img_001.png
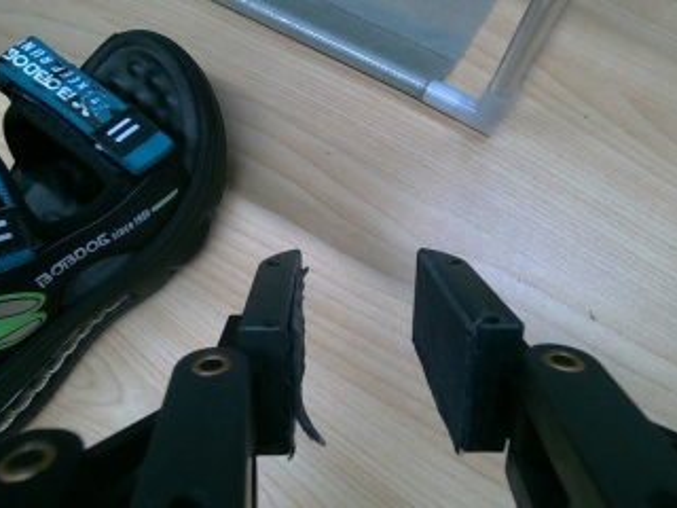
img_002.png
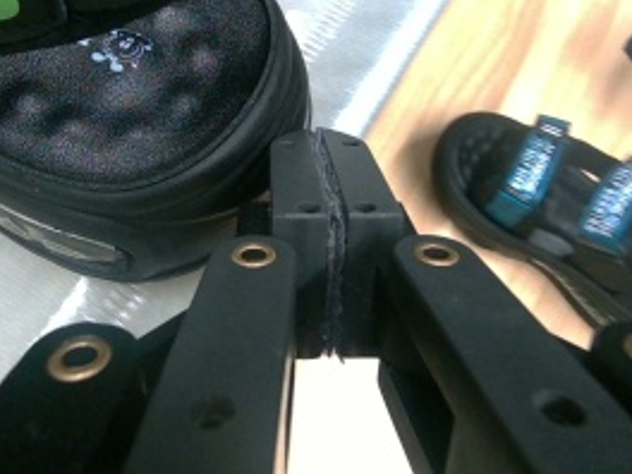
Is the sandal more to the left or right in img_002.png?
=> right
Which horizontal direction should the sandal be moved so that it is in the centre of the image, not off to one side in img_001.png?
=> right
